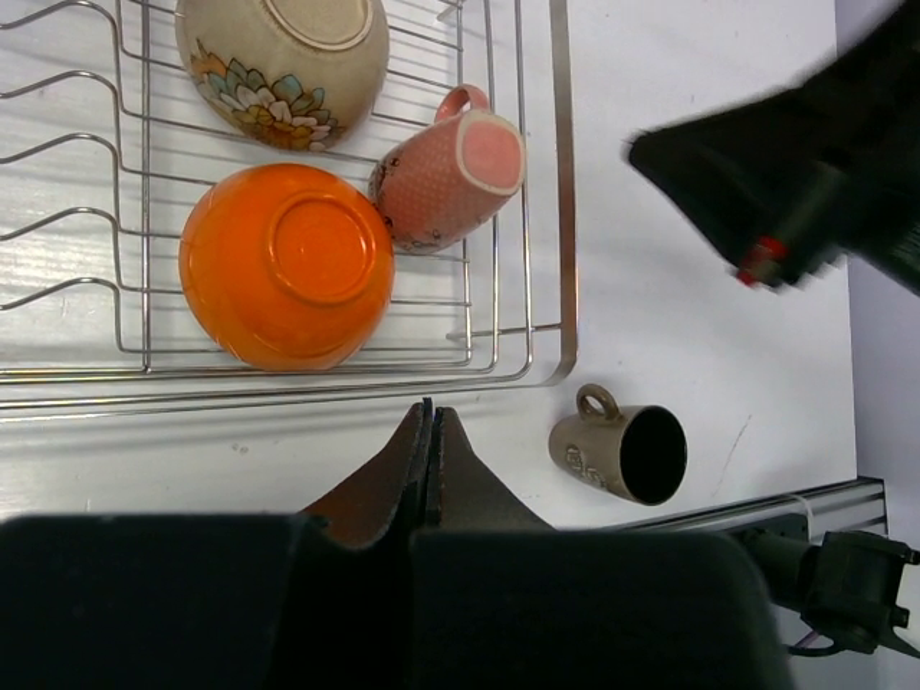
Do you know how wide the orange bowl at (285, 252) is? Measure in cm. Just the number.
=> 10.9
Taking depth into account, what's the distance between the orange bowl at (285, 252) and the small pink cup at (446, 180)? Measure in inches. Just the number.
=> 3.5
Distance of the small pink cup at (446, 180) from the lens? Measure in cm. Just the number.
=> 28.6
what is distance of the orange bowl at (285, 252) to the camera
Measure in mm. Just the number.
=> 265
